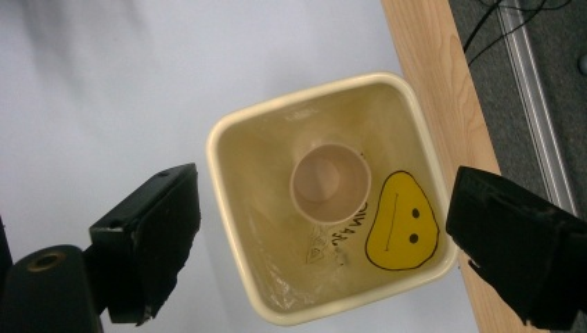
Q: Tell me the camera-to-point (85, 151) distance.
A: 34.9 centimeters
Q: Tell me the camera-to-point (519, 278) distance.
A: 6.8 centimeters
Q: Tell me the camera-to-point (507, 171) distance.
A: 113.8 centimeters
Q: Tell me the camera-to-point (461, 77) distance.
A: 40.0 centimeters
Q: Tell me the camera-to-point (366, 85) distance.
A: 21.9 centimeters
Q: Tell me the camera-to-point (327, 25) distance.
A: 36.7 centimeters
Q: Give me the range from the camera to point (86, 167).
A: 34.9 centimeters
